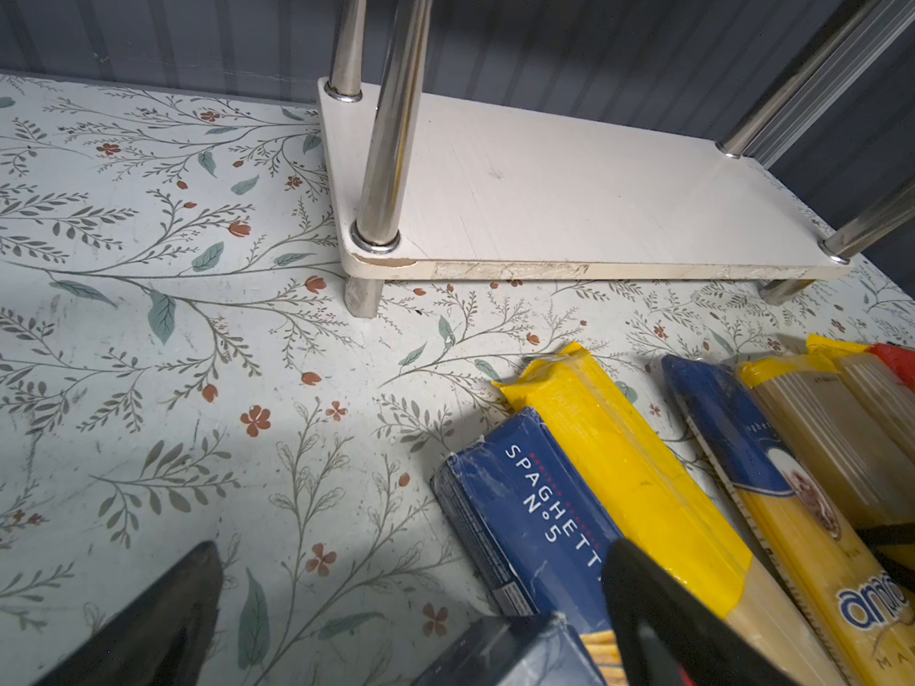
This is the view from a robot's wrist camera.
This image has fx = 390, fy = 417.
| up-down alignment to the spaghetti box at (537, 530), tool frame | down: 7 centimeters |
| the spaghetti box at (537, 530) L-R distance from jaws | right: 6 centimeters |
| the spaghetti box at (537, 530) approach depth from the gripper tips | 7 centimeters |
